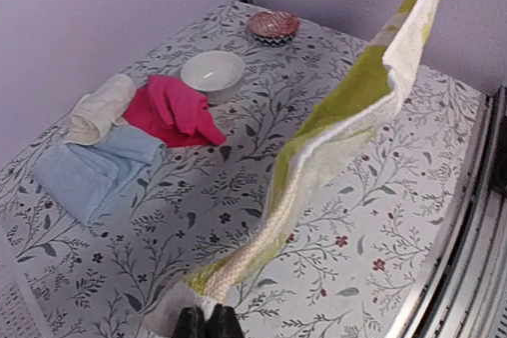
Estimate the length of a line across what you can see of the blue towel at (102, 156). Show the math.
Real size ≈ 18.2 cm
Edge pixels: (55, 199), (135, 128)
Apparent size = √((135 − 55)² + (199 − 128)²) = 107 px
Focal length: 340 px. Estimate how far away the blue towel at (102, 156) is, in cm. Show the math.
Distance from the camera = focal length × real size ÷ apparent size = 340 × 18.2 ÷ 107 = 57.8 cm
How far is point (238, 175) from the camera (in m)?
0.527
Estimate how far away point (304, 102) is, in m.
0.606
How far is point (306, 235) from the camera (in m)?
0.444
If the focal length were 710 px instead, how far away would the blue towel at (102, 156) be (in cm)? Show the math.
Distance from the camera = focal length × real size ÷ apparent size = 710 × 18.2 ÷ 107 = 120.8 cm
